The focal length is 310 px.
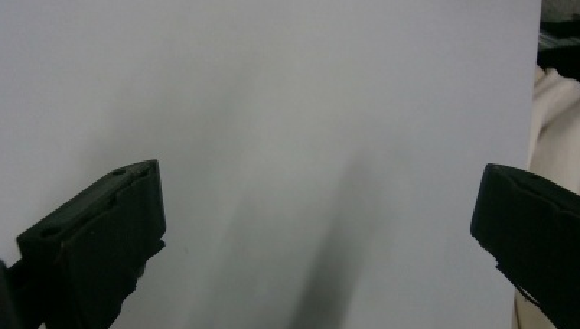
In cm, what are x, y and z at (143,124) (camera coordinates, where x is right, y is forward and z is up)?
(-6.7, 14.2, 1.8)

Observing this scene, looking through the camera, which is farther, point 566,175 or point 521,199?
point 566,175

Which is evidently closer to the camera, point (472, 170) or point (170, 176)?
point (170, 176)

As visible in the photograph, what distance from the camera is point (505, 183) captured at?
78 mm

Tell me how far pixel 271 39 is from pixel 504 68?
143 mm

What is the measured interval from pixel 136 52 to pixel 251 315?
0.13 metres

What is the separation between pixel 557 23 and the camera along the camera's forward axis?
110.2cm

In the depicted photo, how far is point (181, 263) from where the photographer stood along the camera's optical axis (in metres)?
0.13

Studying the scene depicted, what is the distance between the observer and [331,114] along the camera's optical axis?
6.33 inches

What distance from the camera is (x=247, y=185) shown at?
142mm

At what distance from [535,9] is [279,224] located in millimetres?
229

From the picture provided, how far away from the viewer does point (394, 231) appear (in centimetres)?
14.7

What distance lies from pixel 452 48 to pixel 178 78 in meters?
0.16

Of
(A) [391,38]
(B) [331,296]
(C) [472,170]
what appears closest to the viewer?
(B) [331,296]

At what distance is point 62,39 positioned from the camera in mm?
149

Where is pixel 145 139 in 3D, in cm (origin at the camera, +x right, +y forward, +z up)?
(-6.6, 14.0, 1.1)

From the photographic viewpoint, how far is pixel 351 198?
0.15 m

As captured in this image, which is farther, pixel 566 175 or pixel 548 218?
pixel 566 175

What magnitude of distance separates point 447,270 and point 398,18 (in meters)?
0.15

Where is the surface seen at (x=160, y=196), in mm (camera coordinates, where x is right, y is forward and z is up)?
(-37, 89, -9)

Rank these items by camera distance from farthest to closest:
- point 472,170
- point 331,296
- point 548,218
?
1. point 472,170
2. point 331,296
3. point 548,218

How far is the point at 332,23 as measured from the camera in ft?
0.59
